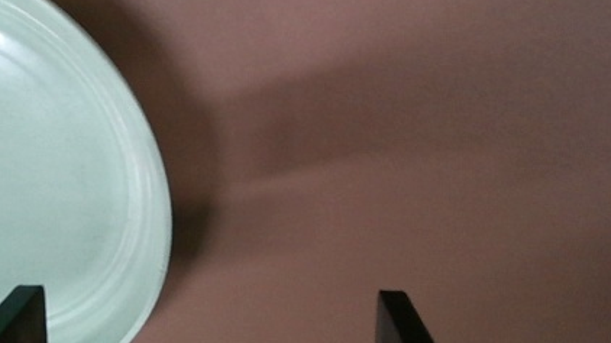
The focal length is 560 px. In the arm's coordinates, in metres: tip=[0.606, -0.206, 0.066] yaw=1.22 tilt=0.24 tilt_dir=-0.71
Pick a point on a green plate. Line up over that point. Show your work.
Green plate: pixel (32, 180)
Going straight down, the gripper lands at: (237, 204)
Offset right in the picture ≈ -0.085 m
Offset up in the picture ≈ 0.011 m
Picture right, in the arm's axes = (cos(yaw), sin(yaw)) = (cos(1.22), sin(1.22)) = (0.344, 0.939)
Picture up, in the arm's axes = (-sin(yaw), cos(yaw)) = (-0.939, 0.344)
Move = offset right × picture right + offset up × picture up = -0.085 × (0.344, 0.939) + 0.011 × (-0.939, 0.344) = (-0.040, -0.076) m
New position = tip + move = (0.606, -0.206) + (-0.040, -0.076) = (0.566, -0.282) m
Length of the move = √((-0.040)² + (-0.076)²) = 0.086 m
Lined up to begin with (within 0.02 m)? 0.086 ≥ 0.02, so no
